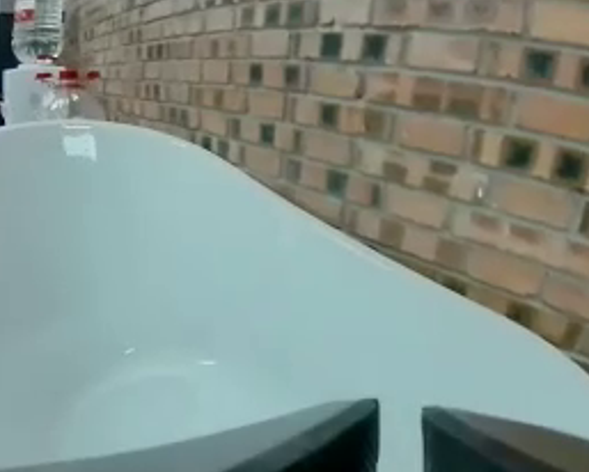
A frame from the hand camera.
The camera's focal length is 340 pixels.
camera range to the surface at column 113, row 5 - 46 in.
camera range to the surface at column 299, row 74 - 24 in.
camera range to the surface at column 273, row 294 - 28 in.
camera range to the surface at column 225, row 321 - 32 in.
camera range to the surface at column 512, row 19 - 13 in.
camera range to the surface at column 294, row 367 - 27 in.
